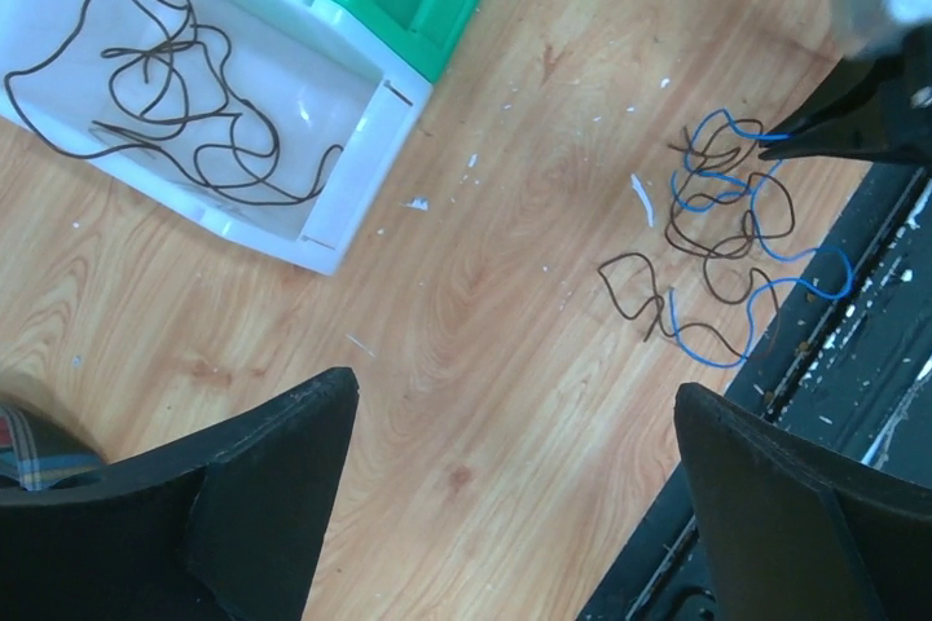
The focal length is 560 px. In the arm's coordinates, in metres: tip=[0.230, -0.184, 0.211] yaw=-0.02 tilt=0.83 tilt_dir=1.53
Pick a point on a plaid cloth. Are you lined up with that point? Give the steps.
Plaid cloth: at (16, 452)
Spot straight below the gripper: (511, 332)
Offset right in the picture ≈ -0.274 m
Offset up in the picture ≈ -0.067 m
Picture right, in the arm's axes = (cos(yaw), sin(yaw)) = (cos(-0.02), sin(-0.02)) = (1.000, -0.020)
Picture up, in the arm's axes = (-sin(yaw), cos(yaw)) = (0.020, 1.000)
Move = offset right × picture right + offset up × picture up = -0.274 × (1.000, -0.020) + (-0.067) × (0.020, 1.000) = (-0.275, -0.062) m
Target = tip + move = (0.230, -0.184) + (-0.275, -0.062) = (-0.045, -0.246) m
Length of the move = √((-0.275)² + (-0.062)²) = 0.282 m
Lined up (within 0.02 m)? 0.282 ≥ 0.02, so no
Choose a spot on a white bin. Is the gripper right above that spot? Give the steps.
White bin: at (339, 93)
Spot straight below the gripper: (511, 332)
Offset right in the picture ≈ -0.104 m
Offset up in the picture ≈ 0.141 m
Picture right, in the arm's axes = (cos(yaw), sin(yaw)) = (cos(-0.02), sin(-0.02)) = (1.000, -0.020)
Picture up, in the arm's axes = (-sin(yaw), cos(yaw)) = (0.020, 1.000)
Move = offset right × picture right + offset up × picture up = -0.104 × (1.000, -0.020) + 0.141 × (0.020, 1.000) = (-0.101, 0.143) m
Target = tip + move = (0.230, -0.184) + (-0.101, 0.143) = (0.129, -0.041) m
Length of the move = √((-0.101)² + 0.143²) = 0.175 m
Lined up (within 0.02 m)? 0.175 ≥ 0.02, so no
